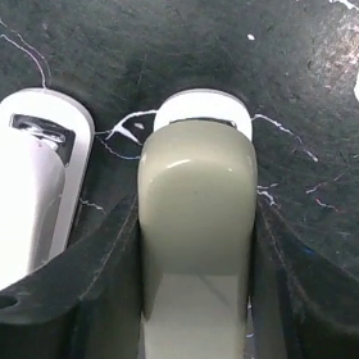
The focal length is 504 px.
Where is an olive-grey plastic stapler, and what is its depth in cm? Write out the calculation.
Position in the image: (196, 174)
Endpoints: (142, 265), (249, 265)
Apparent span = 249 - 142 = 107 px
True span ~ 2.6 cm
Depth = focal length * true span / apparent span = 504 * 2.6 / 107 = 12.2 cm
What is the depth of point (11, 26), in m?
0.15
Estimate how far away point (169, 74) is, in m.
0.15
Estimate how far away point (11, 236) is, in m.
0.12
